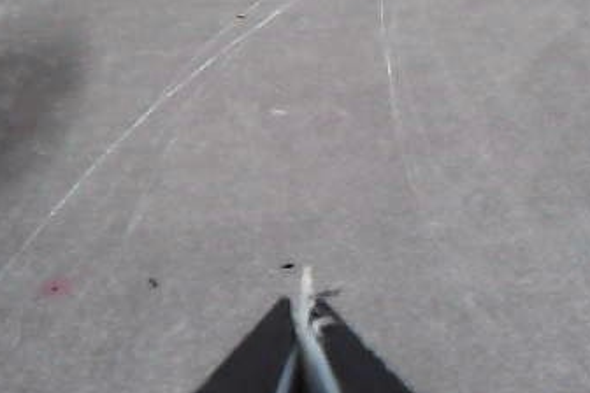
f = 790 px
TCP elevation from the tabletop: 0.114 m
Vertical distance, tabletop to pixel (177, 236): 0.000 m
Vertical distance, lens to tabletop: 0.211 m
